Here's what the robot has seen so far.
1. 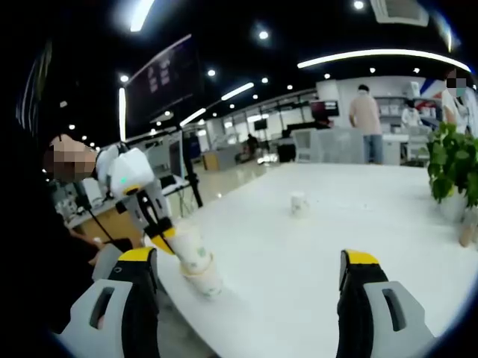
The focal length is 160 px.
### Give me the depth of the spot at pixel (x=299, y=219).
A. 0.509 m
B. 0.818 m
A.

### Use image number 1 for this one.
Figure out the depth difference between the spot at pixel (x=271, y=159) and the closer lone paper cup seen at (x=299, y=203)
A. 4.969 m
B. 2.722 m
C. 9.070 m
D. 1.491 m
A.

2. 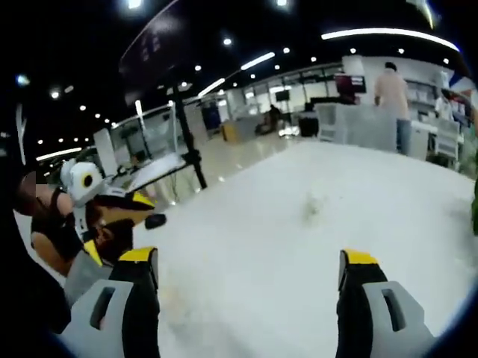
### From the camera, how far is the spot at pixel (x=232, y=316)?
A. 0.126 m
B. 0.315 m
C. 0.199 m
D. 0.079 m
C.

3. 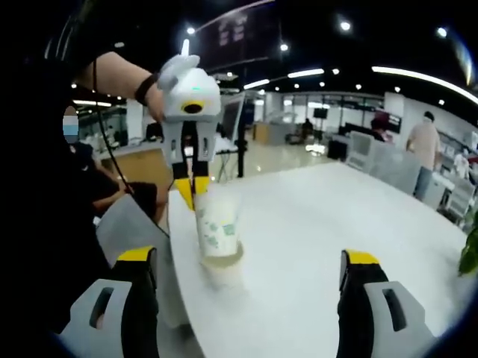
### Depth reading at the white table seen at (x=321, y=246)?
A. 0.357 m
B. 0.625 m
A.

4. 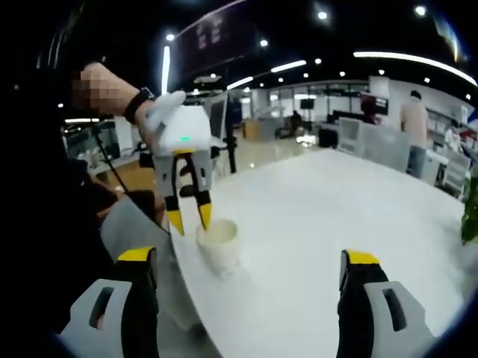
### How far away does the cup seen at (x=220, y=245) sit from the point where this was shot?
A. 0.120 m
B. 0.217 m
B.

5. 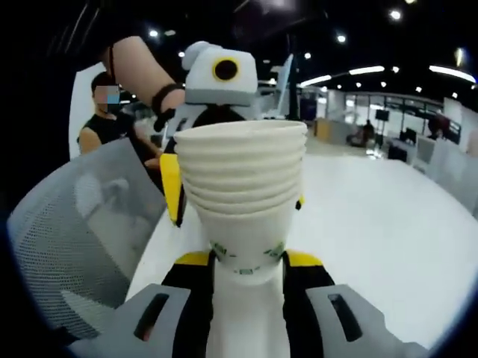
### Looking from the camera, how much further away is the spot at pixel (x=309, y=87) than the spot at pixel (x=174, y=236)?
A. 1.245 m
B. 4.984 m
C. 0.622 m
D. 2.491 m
B.

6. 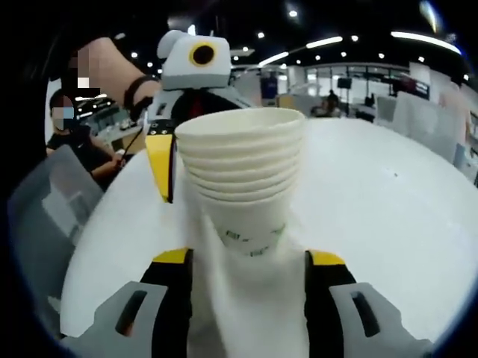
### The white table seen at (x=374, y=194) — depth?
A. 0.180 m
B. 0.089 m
A.

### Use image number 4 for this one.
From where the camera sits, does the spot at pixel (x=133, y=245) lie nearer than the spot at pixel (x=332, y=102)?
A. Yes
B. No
A.

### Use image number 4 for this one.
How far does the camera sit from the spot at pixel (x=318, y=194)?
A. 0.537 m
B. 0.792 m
A.

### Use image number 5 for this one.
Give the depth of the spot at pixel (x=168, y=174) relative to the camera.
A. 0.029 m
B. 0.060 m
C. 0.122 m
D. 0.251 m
C.

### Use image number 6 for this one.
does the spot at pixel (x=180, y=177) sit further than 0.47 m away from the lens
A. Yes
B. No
B.

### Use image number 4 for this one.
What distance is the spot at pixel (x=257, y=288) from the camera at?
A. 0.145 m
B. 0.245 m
B.

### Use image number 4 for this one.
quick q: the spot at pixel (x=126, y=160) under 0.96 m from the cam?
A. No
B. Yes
A.

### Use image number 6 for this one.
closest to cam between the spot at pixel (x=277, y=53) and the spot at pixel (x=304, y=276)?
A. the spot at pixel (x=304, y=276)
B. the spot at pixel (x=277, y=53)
A.

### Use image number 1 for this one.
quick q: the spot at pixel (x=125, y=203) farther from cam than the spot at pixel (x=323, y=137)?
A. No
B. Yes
A.

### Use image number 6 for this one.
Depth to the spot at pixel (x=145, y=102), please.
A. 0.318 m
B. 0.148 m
B.

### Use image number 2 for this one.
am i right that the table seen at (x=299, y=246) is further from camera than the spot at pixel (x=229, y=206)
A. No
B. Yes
A.

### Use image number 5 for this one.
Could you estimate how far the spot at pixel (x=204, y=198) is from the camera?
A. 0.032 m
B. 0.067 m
B.

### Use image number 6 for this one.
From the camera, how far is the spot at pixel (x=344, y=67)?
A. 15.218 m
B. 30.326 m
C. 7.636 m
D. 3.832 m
D.

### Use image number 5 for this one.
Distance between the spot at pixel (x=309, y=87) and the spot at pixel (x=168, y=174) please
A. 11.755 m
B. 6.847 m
B.

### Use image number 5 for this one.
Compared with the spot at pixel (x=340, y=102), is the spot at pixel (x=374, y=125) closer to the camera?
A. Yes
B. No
A.

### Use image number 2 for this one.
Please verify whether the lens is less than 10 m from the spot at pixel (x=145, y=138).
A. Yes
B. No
A.

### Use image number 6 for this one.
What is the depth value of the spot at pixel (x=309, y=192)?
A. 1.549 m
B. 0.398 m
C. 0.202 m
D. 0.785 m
C.

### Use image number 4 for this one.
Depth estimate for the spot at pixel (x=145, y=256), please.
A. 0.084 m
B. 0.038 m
A.

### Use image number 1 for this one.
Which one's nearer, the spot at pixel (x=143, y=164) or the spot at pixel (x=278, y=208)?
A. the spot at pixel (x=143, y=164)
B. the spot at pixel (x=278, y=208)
A.

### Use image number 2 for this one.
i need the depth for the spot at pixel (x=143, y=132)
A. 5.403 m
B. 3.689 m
A.

